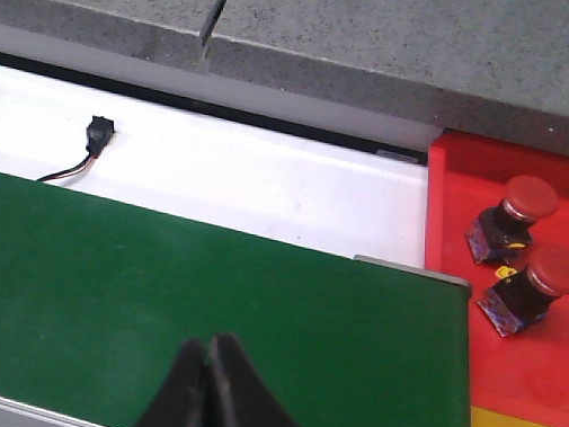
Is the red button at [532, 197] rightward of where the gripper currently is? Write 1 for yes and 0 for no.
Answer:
1
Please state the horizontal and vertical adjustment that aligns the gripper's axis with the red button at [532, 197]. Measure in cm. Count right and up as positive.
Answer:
23.0, -4.6
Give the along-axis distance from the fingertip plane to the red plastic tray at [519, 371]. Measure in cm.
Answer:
23.1
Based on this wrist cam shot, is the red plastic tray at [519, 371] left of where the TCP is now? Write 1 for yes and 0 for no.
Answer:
0
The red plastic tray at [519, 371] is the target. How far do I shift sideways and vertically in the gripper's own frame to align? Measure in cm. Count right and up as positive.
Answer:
22.0, -16.0
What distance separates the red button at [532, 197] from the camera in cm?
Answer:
39.4
